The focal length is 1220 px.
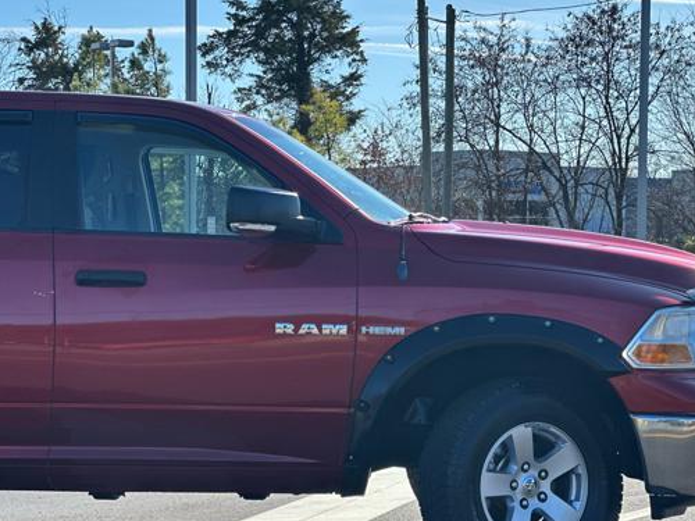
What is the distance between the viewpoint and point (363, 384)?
4.97 meters

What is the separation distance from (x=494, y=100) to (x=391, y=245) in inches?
1431

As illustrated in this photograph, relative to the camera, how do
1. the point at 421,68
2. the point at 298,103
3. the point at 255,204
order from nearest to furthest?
the point at 255,204, the point at 421,68, the point at 298,103

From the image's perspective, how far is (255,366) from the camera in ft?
16.2

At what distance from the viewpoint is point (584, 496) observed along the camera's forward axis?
5105 mm

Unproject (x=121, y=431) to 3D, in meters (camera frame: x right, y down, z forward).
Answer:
(-0.93, 0.70, 5.00)

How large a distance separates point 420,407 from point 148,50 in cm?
4431

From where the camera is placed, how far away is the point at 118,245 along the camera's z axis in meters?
5.06

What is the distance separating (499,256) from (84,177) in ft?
5.92

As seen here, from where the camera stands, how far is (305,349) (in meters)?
4.94

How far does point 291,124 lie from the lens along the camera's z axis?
41929 mm

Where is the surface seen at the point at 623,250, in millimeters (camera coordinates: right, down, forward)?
(1194, -42, 5255)

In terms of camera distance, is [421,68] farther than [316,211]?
Yes

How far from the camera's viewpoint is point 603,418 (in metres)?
5.28

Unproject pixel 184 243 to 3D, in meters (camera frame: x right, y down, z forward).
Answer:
(-0.68, -0.07, 5.06)

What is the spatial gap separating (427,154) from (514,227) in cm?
2408

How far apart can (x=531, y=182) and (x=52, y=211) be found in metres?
38.2

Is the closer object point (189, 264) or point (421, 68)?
point (189, 264)

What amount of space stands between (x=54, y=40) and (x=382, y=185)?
13250 mm

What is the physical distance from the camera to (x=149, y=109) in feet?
17.4

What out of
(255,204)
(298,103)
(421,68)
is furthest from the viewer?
(298,103)

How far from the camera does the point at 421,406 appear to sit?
17.4ft

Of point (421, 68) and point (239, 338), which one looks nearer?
point (239, 338)
